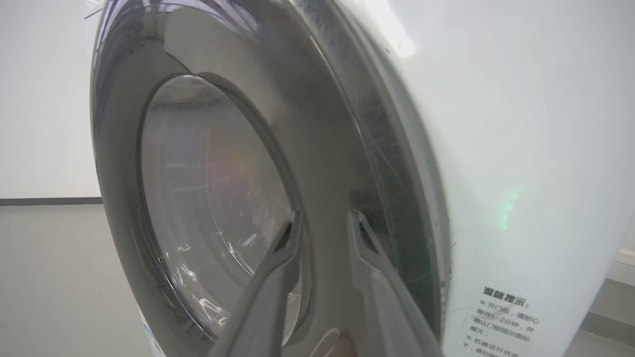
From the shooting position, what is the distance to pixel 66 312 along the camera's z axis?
671 millimetres

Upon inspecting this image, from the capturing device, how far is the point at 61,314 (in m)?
0.664

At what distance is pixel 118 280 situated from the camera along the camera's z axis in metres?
0.814

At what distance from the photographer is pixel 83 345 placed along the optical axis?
0.581 m

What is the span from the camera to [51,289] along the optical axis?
74.6cm

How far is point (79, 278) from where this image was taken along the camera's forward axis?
80.3cm
